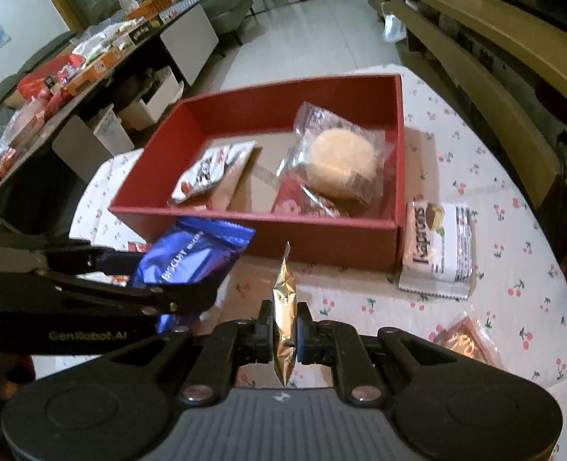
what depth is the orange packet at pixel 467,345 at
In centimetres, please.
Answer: 14.5 cm.
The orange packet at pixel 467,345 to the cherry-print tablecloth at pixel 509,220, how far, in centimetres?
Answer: 13.2 cm.
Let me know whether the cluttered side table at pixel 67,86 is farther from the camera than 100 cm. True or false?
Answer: False.
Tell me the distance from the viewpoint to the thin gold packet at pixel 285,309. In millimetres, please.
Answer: 119 mm.
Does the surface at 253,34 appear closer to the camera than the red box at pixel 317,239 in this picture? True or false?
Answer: False.
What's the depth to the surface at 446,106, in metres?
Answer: 0.296 m.
